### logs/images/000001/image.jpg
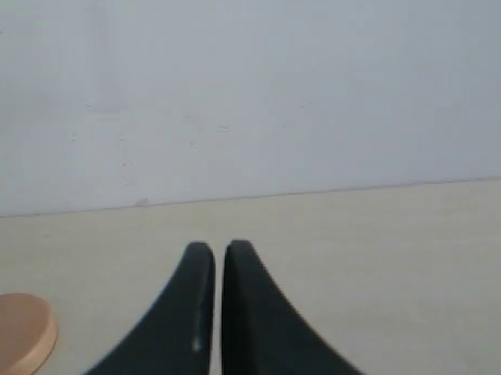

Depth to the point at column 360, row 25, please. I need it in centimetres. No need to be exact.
approx. 62 cm
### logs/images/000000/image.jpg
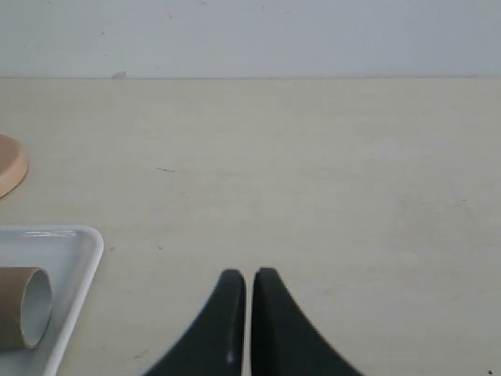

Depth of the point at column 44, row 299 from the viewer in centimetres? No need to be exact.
approx. 33 cm
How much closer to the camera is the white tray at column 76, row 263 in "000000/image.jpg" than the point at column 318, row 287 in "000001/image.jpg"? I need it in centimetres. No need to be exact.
19 cm
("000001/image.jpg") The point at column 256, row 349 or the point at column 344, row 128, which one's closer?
the point at column 256, row 349
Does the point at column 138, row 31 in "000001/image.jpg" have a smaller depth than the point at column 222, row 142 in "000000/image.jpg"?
no
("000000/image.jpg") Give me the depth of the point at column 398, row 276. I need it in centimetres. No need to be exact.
approx. 36 cm
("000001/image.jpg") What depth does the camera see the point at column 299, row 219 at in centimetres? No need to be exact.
approx. 68 cm
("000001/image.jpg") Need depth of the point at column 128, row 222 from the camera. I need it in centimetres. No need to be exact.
approx. 73 cm
